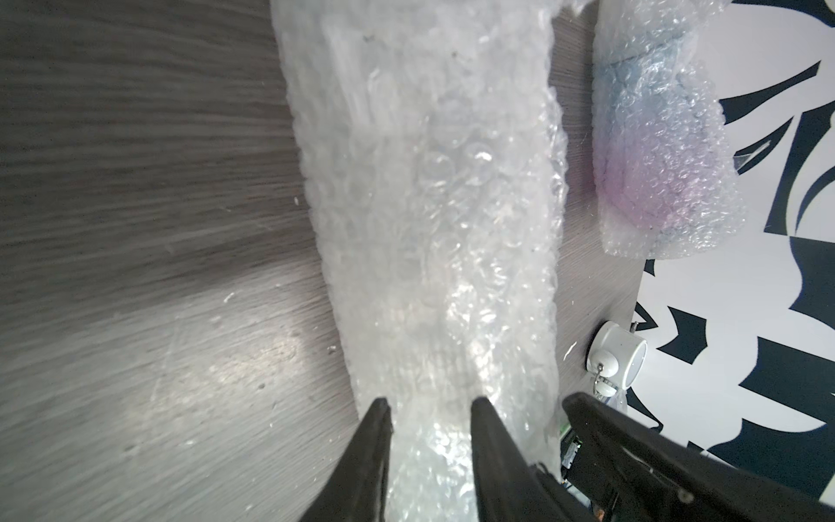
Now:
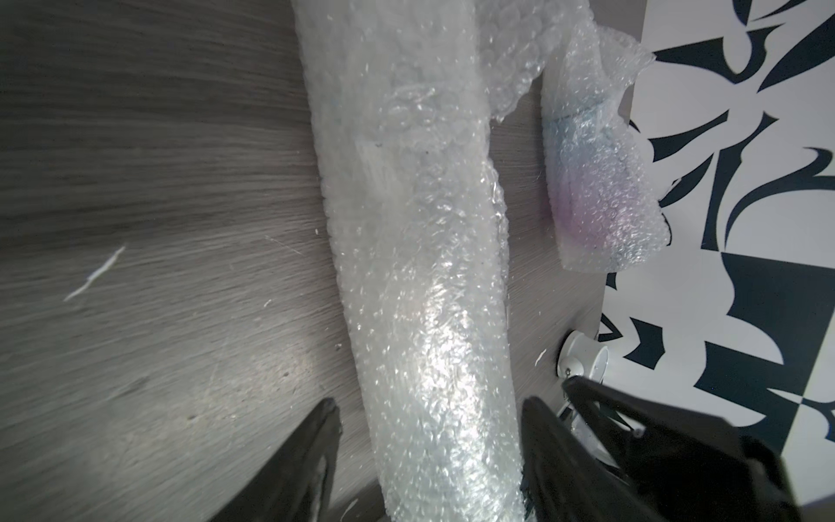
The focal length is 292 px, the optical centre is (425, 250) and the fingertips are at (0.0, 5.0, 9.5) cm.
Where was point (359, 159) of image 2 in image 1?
[335, 68]
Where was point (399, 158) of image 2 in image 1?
[404, 64]
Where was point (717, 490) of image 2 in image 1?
out of view
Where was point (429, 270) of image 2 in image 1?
[452, 260]
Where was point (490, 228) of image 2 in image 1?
[547, 196]
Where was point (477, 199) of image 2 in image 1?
[533, 147]
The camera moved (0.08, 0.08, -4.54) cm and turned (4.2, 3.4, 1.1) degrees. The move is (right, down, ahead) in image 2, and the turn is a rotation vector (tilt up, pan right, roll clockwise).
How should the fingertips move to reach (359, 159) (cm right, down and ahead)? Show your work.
In image 1: (335, 68)
Lens distortion: small
With the camera's turn undone = (335, 68) rotated by (-4.2, -3.4, -1.1) degrees = (317, 95)
Parallax in y = 95 - 159 = -64 px
Pixels from centre = 95 - 250 = -155 px
Depth = (focal length * move down - pixels from centre * move ahead) / parallax = (292 * 0.08 - (-155) * (-4.54)) / (-64) = (23.36 - 703.7) / (-64) = -680.34 / (-64) = 10.6 cm
Right of the camera ~ -2.4 cm
Down from the camera ~ -3.1 cm
Offset = (right, down, depth) - fingertips = (-2.4, -3.1, 10.6) - (0.0, 5.0, 9.5) = (-2.4, -8.1, 1.1) cm
Would the fingertips close on that exact spot? no
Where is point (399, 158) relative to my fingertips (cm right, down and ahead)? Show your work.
In image 1: (404, 64)
Lens distortion: small
With the camera's turn undone = (404, 64) rotated by (-4.2, -3.4, -1.1) degrees = (384, 92)
Parallax in y = 92 - 158 = -66 px
Pixels from centre = 92 - 250 = -158 px
Depth = (focal length * move down - pixels from centre * move ahead) / parallax = (292 * 0.08 - (-158) * (-4.54)) / (-66) = (23.36 - 717.32) / (-66) = -693.96 / (-66) = 10.5 cm
Right of the camera ~ -0.9 cm
Down from the camera ~ -3.1 cm
Offset = (right, down, depth) - fingertips = (-0.9, -3.1, 10.5) - (0.0, 5.0, 9.5) = (-0.9, -8.1, 1.0) cm
Would the fingertips close on that exact spot? no
